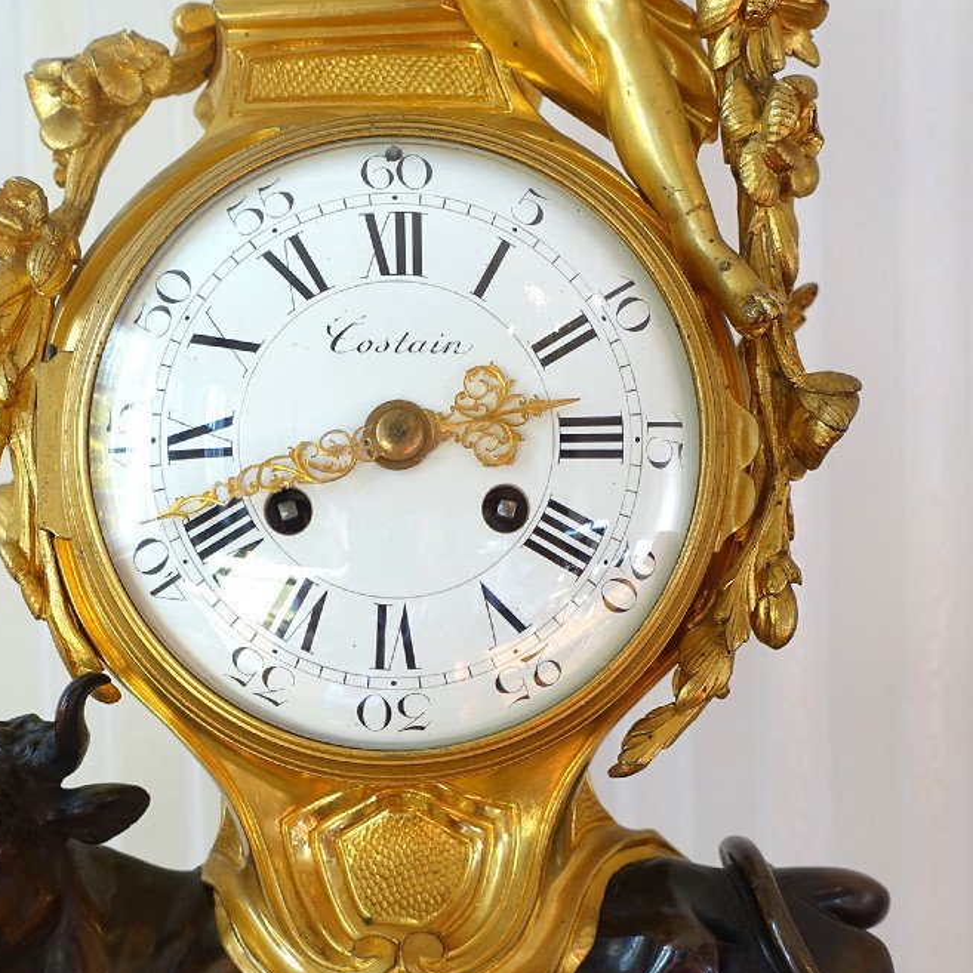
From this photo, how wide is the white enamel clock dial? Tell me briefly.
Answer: The white enamel clock dial measures 132 mm across.
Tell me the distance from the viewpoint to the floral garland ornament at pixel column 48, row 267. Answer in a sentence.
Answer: The floral garland ornament at pixel column 48, row 267 appears at a camera distance of 555 mm.
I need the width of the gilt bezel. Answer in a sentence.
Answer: Side to side, the width of the gilt bezel is about 151 mm.
